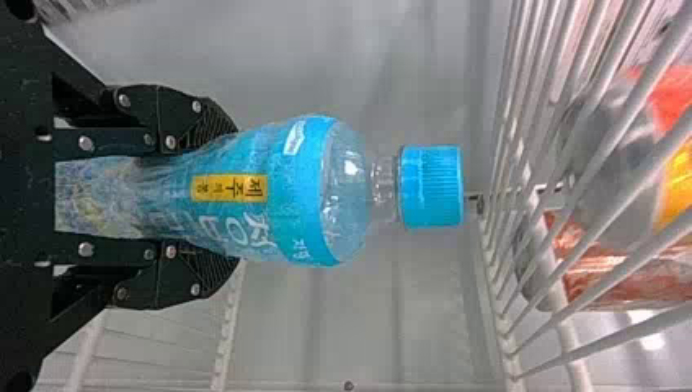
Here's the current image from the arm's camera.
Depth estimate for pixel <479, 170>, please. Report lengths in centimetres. Roughly 34.7 centimetres from the viewpoint.
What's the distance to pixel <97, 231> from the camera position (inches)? I'd estimate 6.0 inches.
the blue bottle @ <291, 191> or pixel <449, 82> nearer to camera The closer one is the blue bottle @ <291, 191>.
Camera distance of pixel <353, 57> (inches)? It's about 9.5 inches away.
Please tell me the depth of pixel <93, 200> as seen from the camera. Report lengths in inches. 5.9 inches from the camera.
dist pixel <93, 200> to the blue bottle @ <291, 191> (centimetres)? approx 10.0 centimetres
